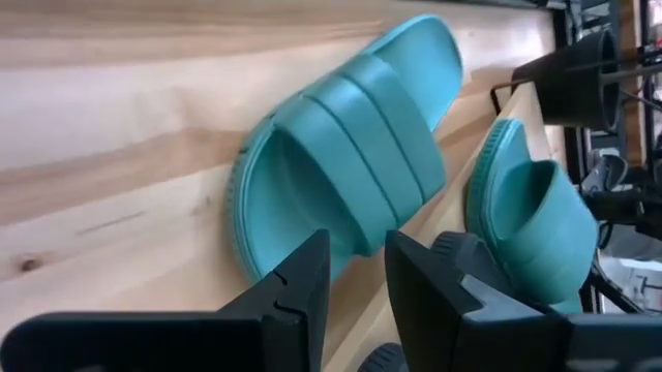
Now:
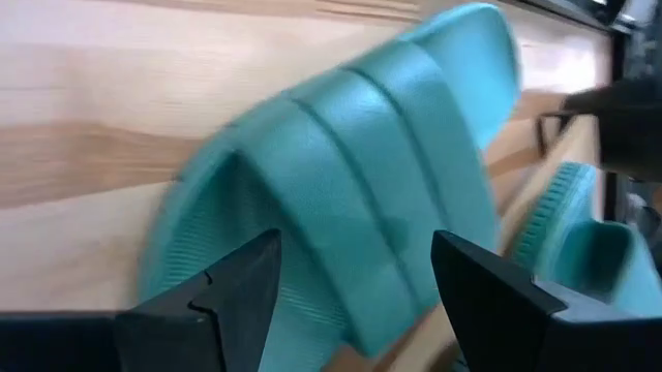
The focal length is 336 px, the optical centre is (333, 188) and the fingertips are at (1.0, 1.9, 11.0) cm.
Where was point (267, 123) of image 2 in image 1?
[293, 111]
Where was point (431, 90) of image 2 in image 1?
[388, 85]
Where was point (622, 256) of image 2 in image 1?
[550, 181]
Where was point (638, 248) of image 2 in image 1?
[560, 174]
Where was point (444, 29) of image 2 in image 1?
[396, 39]
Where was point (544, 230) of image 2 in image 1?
[485, 175]
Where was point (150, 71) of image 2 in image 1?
[225, 93]
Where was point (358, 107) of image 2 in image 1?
[346, 98]
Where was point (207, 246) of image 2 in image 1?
[265, 192]
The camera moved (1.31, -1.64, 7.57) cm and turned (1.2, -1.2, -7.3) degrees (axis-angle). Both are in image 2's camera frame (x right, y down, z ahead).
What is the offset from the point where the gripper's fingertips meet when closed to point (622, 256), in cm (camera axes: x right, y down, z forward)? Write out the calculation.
Same point in image 1: (550, 181)
Lens distortion: small
Without the rotation = (550, 181) rotated by (-1.2, 1.2, 7.3) degrees = (559, 216)
Disparity in x = 559 - 622 = -63 px
Pixels from centre = 559 - 333 = 226 px
Depth = (focal length * move right - pixels from centre * move ahead) / disparity = (336 * 1.31 - 226 * 7.57) / (-63) = (440.16 - 1710.82) / (-63) = -1270.66 / (-63) = 20.2 cm
Right of the camera ~ 17.6 cm
Down from the camera ~ 4.2 cm
Offset = (right, down, depth) - fingertips = (17.6, 4.2, 20.2) - (1.0, 1.9, 11.0) = (16.6, 2.3, 9.2) cm
Is that point where the fingertips would close? no
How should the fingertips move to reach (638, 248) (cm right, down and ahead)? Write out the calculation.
Same point in image 1: (560, 174)
Lens distortion: small
Without the rotation = (560, 174) rotated by (-1.2, 1.2, 7.3) degrees = (570, 211)
Disparity in x = 570 - 638 = -68 px
Pixels from centre = 570 - 333 = 237 px
Depth = (focal length * move right - pixels from centre * move ahead) / disparity = (336 * 1.31 - 237 * 7.57) / (-68) = (440.16 - 1794.09) / (-68) = -1353.93 / (-68) = 19.9 cm
Right of the camera ~ 18.4 cm
Down from the camera ~ 3.6 cm
Offset = (right, down, depth) - fingertips = (18.4, 3.6, 19.9) - (1.0, 1.9, 11.0) = (17.4, 1.7, 8.9) cm
Is that point where the fingertips would close? no
